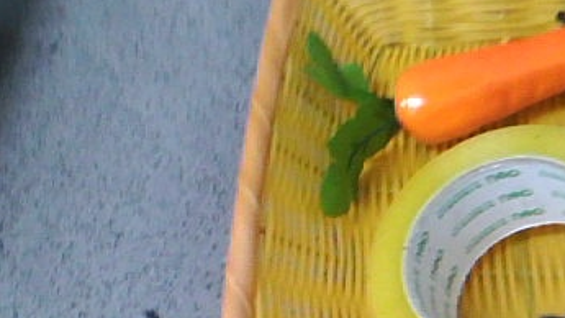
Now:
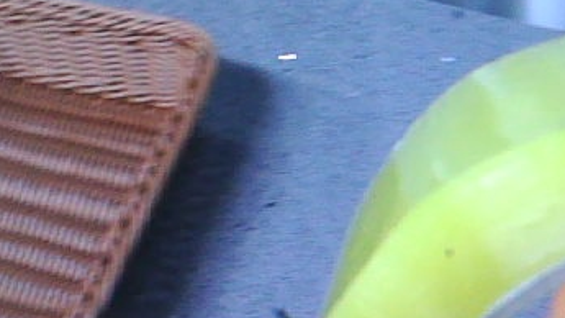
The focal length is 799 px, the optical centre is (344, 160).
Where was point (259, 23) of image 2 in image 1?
out of view
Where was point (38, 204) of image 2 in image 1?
out of view
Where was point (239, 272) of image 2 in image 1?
[30, 105]
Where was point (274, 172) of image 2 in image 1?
[54, 26]
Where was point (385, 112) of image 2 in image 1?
out of view
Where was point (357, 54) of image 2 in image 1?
out of view
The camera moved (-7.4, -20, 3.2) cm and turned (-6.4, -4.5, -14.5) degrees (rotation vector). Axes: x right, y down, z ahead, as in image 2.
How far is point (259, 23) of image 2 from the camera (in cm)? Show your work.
Match in image 1: out of view, so can't triangulate
Depth ≈ 58.5 cm
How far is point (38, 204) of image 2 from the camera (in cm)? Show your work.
Match in image 1: out of view, so can't triangulate
Depth ≈ 51.1 cm
